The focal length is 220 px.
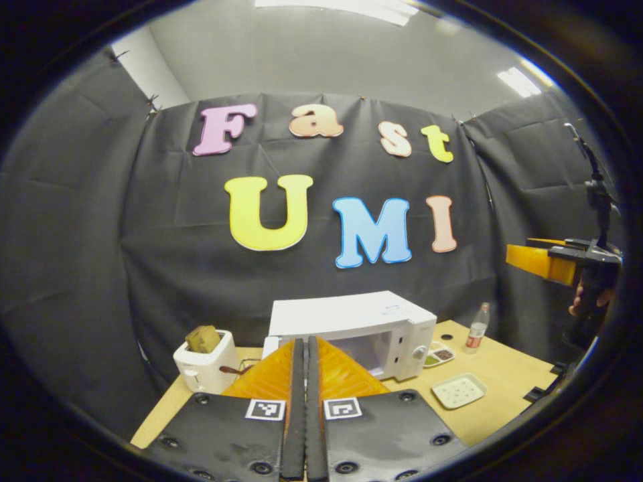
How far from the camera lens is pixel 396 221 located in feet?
2.987

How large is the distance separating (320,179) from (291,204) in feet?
0.600

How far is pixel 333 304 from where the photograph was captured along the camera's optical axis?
652 millimetres

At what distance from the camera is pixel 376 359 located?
56.1cm

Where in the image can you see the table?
[505, 375]

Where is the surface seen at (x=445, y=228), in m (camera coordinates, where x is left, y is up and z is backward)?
(-0.639, 0.074, -0.966)

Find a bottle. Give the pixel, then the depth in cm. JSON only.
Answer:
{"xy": [477, 328], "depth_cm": 55.3}

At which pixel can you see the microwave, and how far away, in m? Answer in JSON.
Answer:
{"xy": [355, 325], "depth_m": 0.480}

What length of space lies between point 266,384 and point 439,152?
136.9cm

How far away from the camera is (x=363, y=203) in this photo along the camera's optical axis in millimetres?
888

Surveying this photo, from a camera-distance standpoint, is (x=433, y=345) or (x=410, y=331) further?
(x=433, y=345)

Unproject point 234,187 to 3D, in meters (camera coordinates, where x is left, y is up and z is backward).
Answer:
(0.339, 0.245, -0.773)

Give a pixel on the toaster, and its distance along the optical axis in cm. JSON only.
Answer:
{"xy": [204, 361], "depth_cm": 40.2}

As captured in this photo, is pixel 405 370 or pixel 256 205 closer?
pixel 405 370

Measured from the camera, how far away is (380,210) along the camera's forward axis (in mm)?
906

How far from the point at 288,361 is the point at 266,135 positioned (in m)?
0.977

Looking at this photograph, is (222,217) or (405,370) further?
(222,217)

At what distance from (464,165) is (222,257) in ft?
4.797

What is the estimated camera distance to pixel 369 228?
88.1 centimetres

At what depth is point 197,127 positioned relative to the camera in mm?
753

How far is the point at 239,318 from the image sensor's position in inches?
29.71
